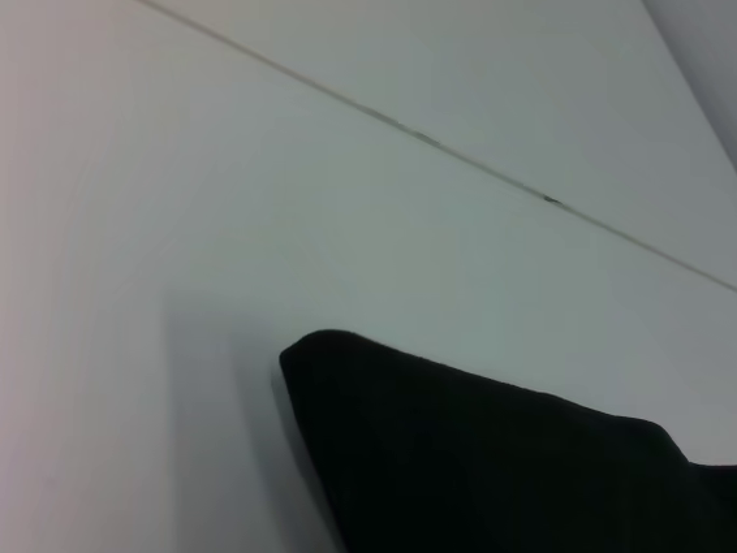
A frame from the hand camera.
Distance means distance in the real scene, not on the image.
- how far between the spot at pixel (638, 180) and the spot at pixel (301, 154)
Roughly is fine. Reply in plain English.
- Going straight from the spot at pixel (638, 180) to the spot at pixel (301, 154) covers 15 in.
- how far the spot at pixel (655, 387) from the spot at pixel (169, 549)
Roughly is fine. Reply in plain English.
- A straight line from the spot at pixel (655, 387) to the spot at pixel (169, 549) would be 12 in long.
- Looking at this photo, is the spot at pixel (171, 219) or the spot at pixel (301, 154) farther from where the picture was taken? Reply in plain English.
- Checking the spot at pixel (171, 219) against the spot at pixel (301, 154), the farther from the camera turns out to be the spot at pixel (301, 154).
